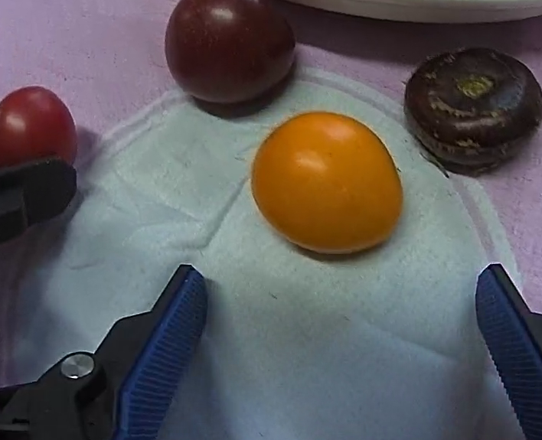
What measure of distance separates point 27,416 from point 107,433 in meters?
0.019

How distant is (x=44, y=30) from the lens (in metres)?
0.186

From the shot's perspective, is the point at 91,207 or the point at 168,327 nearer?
the point at 168,327

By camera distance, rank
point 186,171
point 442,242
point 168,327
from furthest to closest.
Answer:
point 186,171
point 442,242
point 168,327

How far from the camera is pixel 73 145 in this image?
5.41 inches

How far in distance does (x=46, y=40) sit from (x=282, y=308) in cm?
15.6

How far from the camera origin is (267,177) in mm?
117

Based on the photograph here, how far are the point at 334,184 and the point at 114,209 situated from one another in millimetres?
73

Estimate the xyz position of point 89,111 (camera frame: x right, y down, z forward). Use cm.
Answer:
(-6.8, -3.7, 16.2)

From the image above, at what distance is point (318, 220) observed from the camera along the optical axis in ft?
0.368

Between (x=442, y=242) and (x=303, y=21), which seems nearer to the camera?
(x=442, y=242)

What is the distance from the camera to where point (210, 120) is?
0.152 meters

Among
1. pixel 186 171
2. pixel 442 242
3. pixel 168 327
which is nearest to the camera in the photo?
pixel 168 327

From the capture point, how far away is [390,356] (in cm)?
11.5

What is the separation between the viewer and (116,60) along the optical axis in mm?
170

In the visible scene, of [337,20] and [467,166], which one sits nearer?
[467,166]

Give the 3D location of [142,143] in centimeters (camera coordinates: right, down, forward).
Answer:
(-4.3, -2.4, 15.2)

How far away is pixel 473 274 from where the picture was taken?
12.0cm

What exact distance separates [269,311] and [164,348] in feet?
0.118

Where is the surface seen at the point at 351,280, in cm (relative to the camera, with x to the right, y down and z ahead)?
(2.1, 1.6, 12.5)

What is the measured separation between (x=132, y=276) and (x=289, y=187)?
0.178ft

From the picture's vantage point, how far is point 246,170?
0.467 ft
